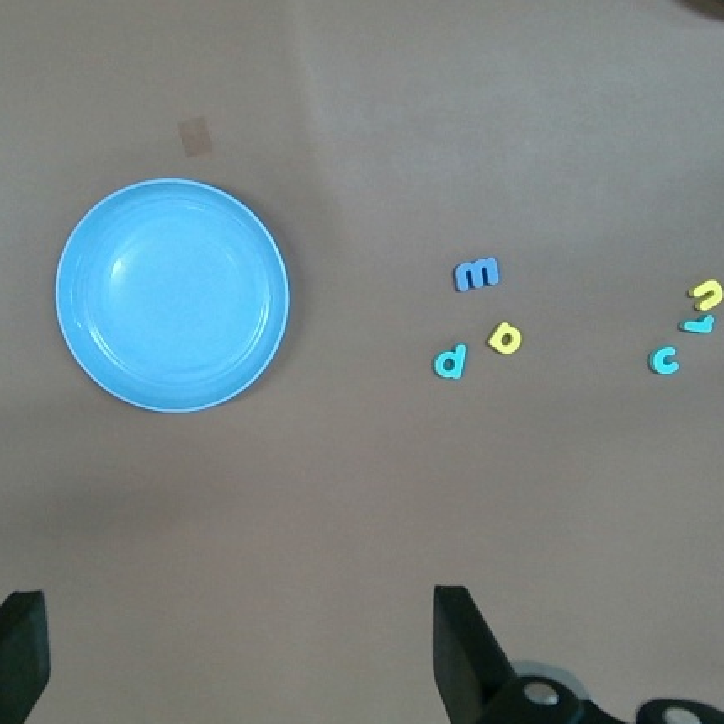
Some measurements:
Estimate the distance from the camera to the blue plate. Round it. 57cm
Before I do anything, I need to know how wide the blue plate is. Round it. 20cm
